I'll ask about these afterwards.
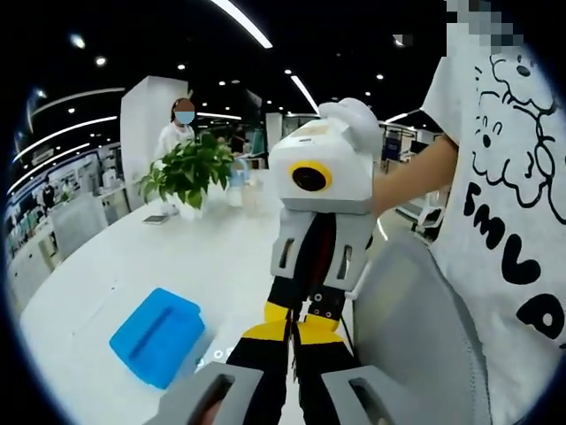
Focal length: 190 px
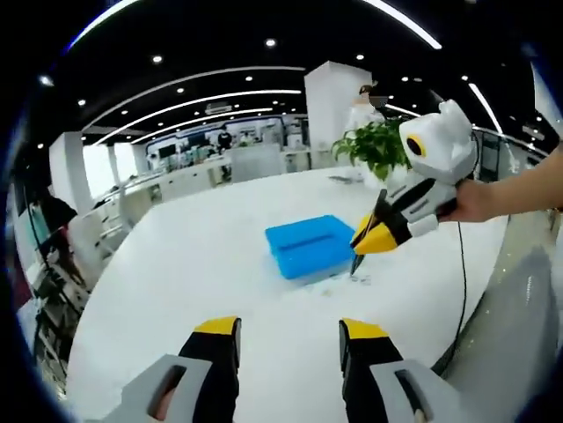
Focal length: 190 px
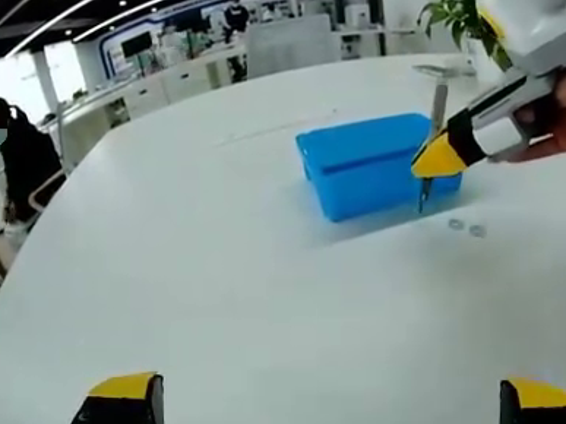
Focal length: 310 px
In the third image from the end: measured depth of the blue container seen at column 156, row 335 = 0.24 meters
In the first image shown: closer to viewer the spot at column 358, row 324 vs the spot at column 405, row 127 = The spot at column 358, row 324
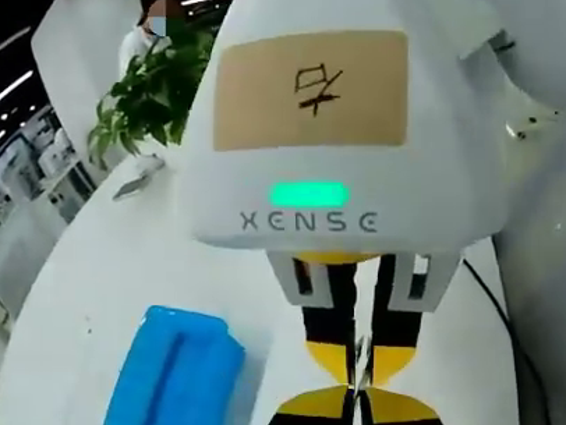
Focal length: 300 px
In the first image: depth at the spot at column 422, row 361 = 0.14 meters
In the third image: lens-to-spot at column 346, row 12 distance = 2.84 meters
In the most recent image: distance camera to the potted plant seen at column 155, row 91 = 0.51 meters
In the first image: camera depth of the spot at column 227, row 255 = 0.49 meters
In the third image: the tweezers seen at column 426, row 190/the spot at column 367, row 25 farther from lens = The spot at column 367, row 25
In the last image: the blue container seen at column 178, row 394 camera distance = 0.27 meters
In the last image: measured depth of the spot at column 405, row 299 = 0.11 meters
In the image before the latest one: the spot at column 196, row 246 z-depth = 0.32 meters
